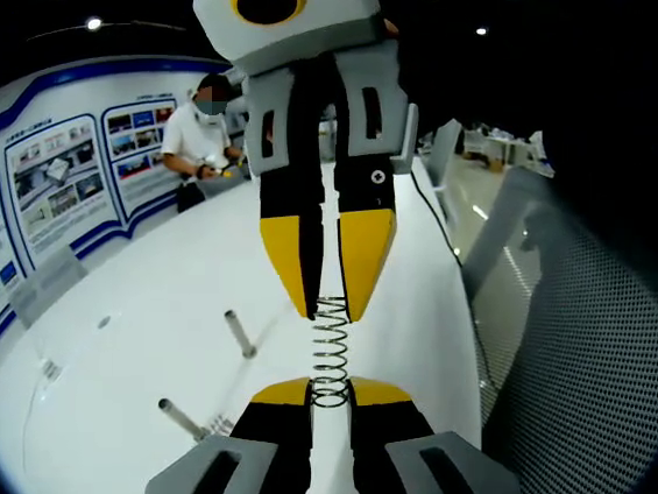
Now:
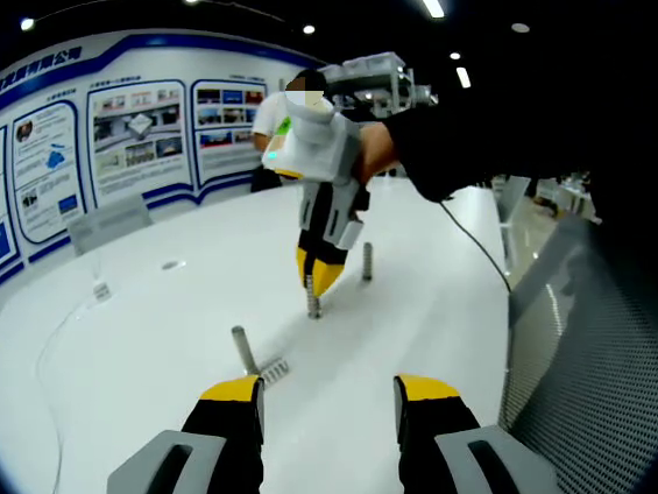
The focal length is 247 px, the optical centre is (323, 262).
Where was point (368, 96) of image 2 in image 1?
hidden
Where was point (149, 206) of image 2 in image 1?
[81, 255]
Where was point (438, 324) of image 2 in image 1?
[388, 328]
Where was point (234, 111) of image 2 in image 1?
[147, 133]
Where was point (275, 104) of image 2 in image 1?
[181, 118]
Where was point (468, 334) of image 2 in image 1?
[425, 332]
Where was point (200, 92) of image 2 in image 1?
[111, 121]
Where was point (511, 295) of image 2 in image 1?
[464, 270]
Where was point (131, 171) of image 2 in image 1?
[58, 222]
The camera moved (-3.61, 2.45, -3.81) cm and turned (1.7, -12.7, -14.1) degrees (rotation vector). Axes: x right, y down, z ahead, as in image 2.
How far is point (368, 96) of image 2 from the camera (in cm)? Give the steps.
In image 1: hidden, so can't triangulate
Estimated depth ≈ 251.3 cm
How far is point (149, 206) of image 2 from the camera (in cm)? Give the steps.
In image 1: (81, 255)
Lens distortion: too large to triangulate
Estimated depth ≈ 169.8 cm
